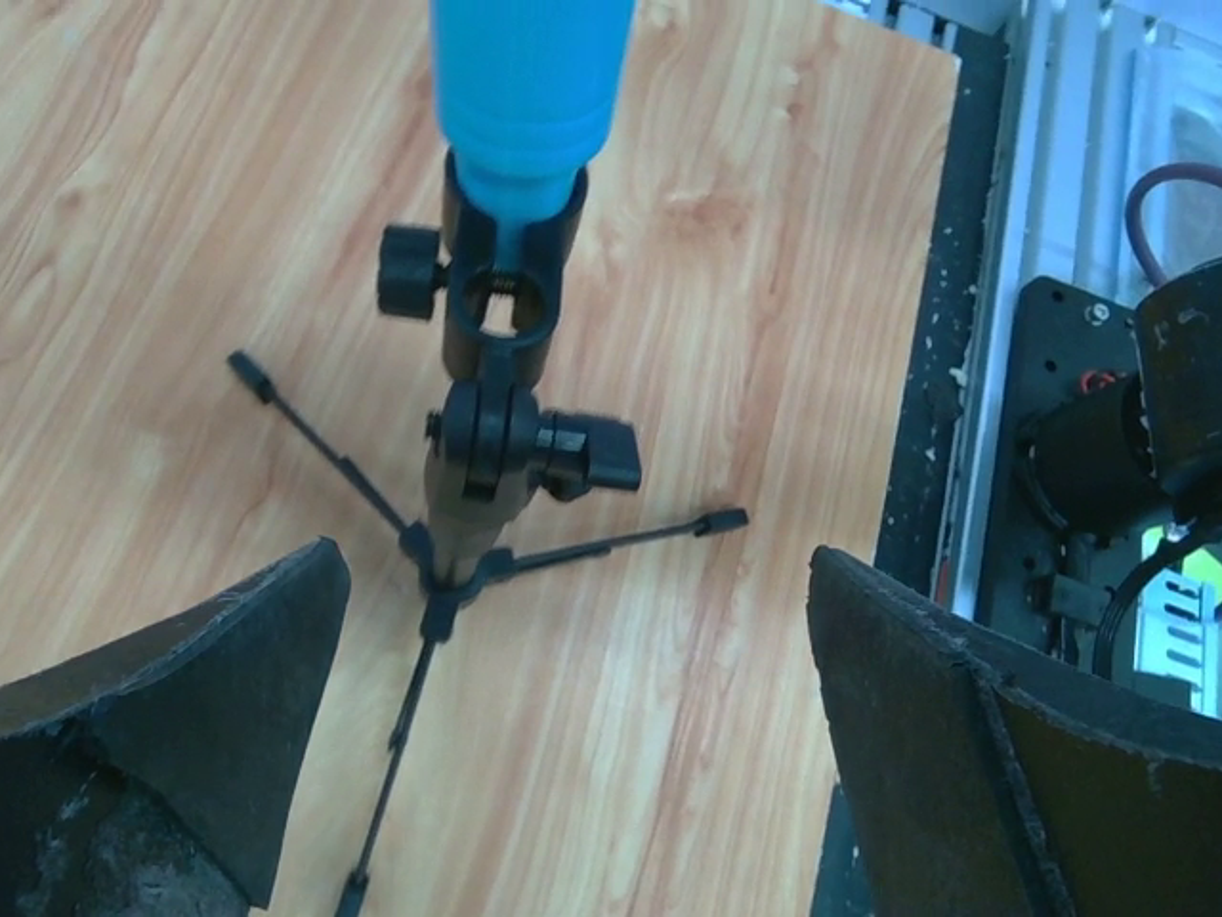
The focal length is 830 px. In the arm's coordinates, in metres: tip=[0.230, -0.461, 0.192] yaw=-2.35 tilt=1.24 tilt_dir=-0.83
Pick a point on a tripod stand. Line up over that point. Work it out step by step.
Tripod stand: pixel (512, 449)
Spot straight below the gripper: (506, 665)
Error right in the picture ≈ -0.012 m
Error up in the picture ≈ 0.016 m
Picture right, in the arm's axes = (cos(yaw), sin(yaw)) = (cos(-2.35), sin(-2.35)) = (-0.703, -0.711)
Picture up, in the arm's axes = (-sin(yaw), cos(yaw)) = (0.711, -0.703)
Move = error right * picture right + error up * picture up = -0.012 * (-0.703, -0.711) + 0.016 * (0.711, -0.703) = (0.020, -0.003) m
Goal = tip + move = (0.230, -0.461) + (0.020, -0.003) = (0.250, -0.464) m
Distance to move = sqrt(0.020^2 + (-0.003)^2) = 0.02022 m
Lined up to begin with (within 0.02 m)? 0.02022 >= 0.02, so no
